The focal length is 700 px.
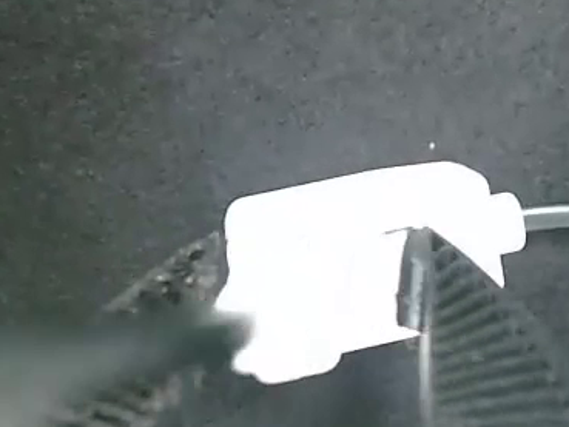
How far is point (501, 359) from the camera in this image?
9.6 cm

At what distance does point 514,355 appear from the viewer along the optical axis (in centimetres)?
9.7

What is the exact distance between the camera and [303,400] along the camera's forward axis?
0.500 ft

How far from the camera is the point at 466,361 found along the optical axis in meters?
0.097

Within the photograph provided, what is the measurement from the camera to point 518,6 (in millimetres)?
138

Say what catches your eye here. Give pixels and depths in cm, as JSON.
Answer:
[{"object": "white corded block", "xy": [352, 215], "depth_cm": 13.1}]

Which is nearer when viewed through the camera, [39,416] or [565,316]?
[39,416]

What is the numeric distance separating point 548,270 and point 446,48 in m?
0.052

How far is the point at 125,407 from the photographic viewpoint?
0.300 ft

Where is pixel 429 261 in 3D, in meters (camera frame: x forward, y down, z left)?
(0.118, 0.008, -0.024)

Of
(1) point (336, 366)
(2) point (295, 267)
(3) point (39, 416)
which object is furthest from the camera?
(1) point (336, 366)

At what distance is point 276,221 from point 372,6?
0.047m

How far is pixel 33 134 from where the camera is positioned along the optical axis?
0.456 feet

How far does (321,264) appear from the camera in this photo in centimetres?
12.7

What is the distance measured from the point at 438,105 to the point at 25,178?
8.4 cm

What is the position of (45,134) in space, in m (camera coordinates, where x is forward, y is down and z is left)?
(0.139, -0.016, 0.047)

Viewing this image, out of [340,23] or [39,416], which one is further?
[340,23]
